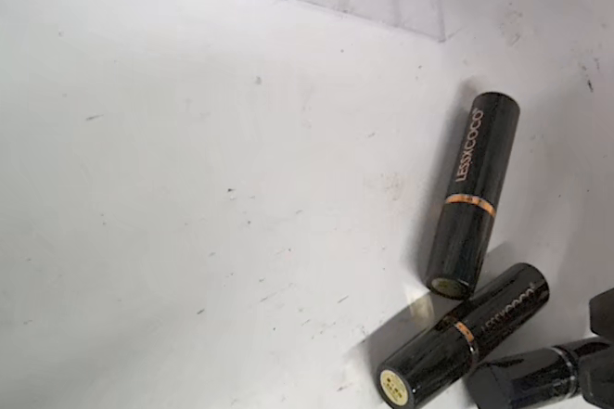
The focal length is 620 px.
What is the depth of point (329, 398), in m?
0.205
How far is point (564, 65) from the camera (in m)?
0.303
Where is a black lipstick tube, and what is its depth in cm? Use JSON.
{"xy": [481, 160], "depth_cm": 23.6}
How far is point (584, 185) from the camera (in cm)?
29.7
